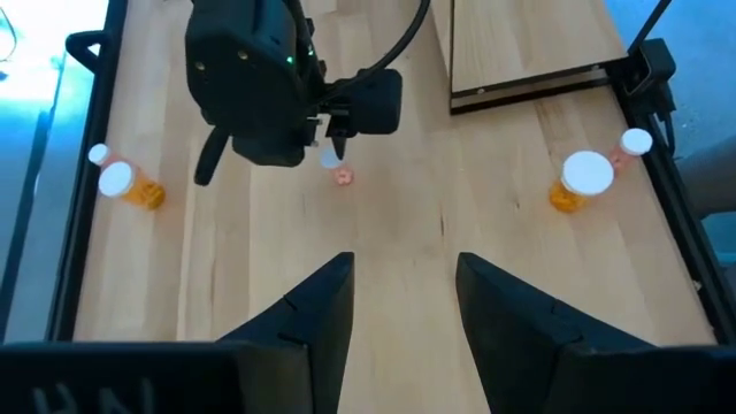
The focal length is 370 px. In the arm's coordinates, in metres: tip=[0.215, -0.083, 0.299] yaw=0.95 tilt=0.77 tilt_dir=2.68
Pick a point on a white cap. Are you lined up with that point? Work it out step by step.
White cap: at (587, 167)
Where the gripper would land if it went straight down: (425, 344)
Offset right in the image ≈ 0.165 m
Offset up in the image ≈ 0.155 m
Image right, in the arm's axes = (cos(yaw), sin(yaw)) = (cos(0.95), sin(0.95)) = (0.582, 0.813)
Image up, in the arm's axes = (-sin(yaw), cos(yaw)) = (-0.813, 0.582)
Move = offset right · image right + offset up · image up = 0.165 · (0.582, 0.813) + 0.155 · (-0.813, 0.582) = (-0.030, 0.224) m
New position = tip + move = (0.215, -0.083) + (-0.030, 0.224) = (0.185, 0.141) m
Distance to move = √((-0.030)² + 0.224²) = 0.226 m
Lined up (within 0.02 m)? 0.226 ≥ 0.02, so no
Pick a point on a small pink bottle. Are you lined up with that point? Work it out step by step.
Small pink bottle: at (635, 144)
Where the gripper would land if it went straight down: (425, 344)
Offset right in the image ≈ 0.216 m
Offset up in the image ≈ 0.178 m
Image right, in the arm's axes = (cos(yaw), sin(yaw)) = (cos(0.95), sin(0.95)) = (0.582, 0.813)
Image up, in the arm's axes = (-sin(yaw), cos(yaw)) = (-0.813, 0.582)
Move = offset right · image right + offset up · image up = 0.216 · (0.582, 0.813) + 0.178 · (-0.813, 0.582) = (-0.019, 0.279) m
New position = tip + move = (0.215, -0.083) + (-0.019, 0.279) = (0.196, 0.196) m
Distance to move = √((-0.019)² + 0.279²) = 0.280 m
Lined up (within 0.02 m)? 0.280 ≥ 0.02, so no
